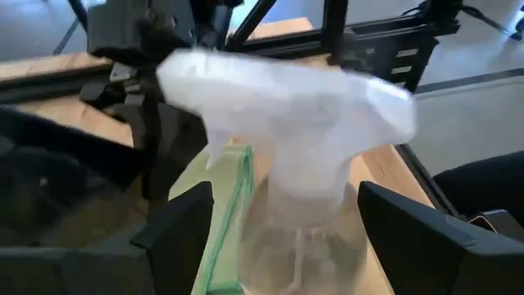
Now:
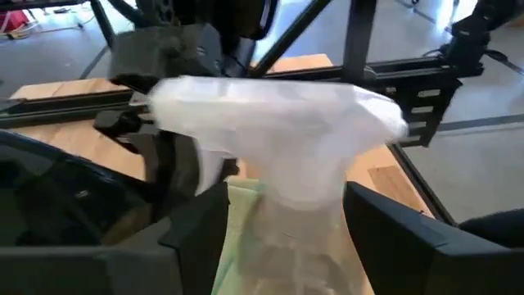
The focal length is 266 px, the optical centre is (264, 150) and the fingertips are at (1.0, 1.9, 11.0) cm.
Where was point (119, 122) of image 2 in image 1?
[103, 94]
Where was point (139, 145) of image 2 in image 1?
[126, 115]
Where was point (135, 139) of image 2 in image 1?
[122, 110]
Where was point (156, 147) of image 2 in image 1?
[142, 116]
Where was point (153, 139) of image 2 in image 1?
[139, 109]
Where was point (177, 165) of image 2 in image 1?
[162, 132]
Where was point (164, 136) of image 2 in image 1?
[147, 106]
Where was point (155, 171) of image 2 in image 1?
[143, 139]
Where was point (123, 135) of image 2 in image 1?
[110, 106]
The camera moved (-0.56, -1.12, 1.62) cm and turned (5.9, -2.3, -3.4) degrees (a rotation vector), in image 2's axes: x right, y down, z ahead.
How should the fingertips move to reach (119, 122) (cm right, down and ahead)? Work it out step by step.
Same point in image 1: (103, 94)
Lens distortion: small
Without the rotation = (103, 94) rotated by (-5.9, 2.3, 3.4) degrees = (123, 114)
Shift in y = 114 - 122 = -8 px, too small to triangulate
Depth: about 23.1 cm
Right of the camera = (x - centre x) * depth / focal length = (119 - 264) * 23.1 / 266 = -12.6 cm
Down from the camera = (y - centre y) * depth / focal length = (122 - 150) * 23.1 / 266 = -2.4 cm
Offset = (right, down, depth) - fingertips = (-12.6, -2.4, 23.1) - (1.0, 1.9, 11.0) = (-13.6, -4.3, 12.1) cm
If I closed now, would that point be between the fingertips? no
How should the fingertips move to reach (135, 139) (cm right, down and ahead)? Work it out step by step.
Same point in image 1: (122, 110)
Lens distortion: small
Without the rotation = (122, 110) rotated by (-5.9, 2.3, 3.4) degrees = (139, 130)
Shift in y = 130 - 139 = -9 px, too small to triangulate
Depth: about 22.7 cm
Right of the camera = (x - centre x) * depth / focal length = (135 - 264) * 22.7 / 266 = -11.0 cm
Down from the camera = (y - centre y) * depth / focal length = (139 - 150) * 22.7 / 266 = -0.9 cm
Offset = (right, down, depth) - fingertips = (-11.0, -0.9, 22.7) - (1.0, 1.9, 11.0) = (-12.0, -2.8, 11.7) cm
If I closed now, would that point be between the fingertips? no
